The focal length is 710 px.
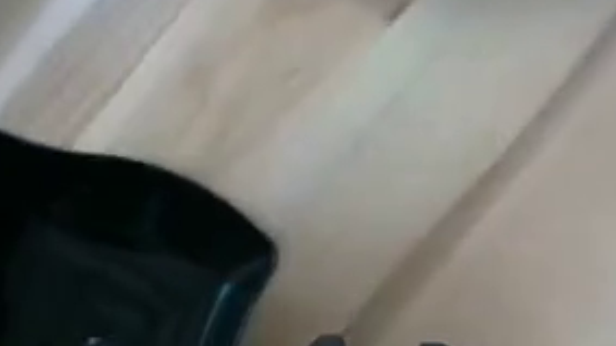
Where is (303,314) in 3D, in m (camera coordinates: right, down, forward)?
(-0.001, 0.032, 0.155)

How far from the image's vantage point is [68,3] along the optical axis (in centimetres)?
18.3

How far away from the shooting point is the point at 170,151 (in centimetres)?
16.9

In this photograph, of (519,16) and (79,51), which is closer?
(519,16)

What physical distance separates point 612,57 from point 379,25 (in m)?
0.051

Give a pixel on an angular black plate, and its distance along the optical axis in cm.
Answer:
(38, 340), 16.0 cm

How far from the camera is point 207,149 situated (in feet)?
0.548

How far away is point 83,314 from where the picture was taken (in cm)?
15.7

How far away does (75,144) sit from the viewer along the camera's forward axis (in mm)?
175

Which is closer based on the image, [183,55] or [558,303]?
[558,303]

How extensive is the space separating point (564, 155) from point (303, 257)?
0.060m

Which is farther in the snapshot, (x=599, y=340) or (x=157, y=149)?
(x=157, y=149)

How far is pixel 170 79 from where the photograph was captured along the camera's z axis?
172 millimetres

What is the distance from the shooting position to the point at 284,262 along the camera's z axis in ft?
0.518

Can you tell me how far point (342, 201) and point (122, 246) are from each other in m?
0.049

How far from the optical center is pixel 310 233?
0.158m

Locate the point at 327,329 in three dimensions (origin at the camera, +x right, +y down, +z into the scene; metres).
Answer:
(0.004, 0.035, 0.153)
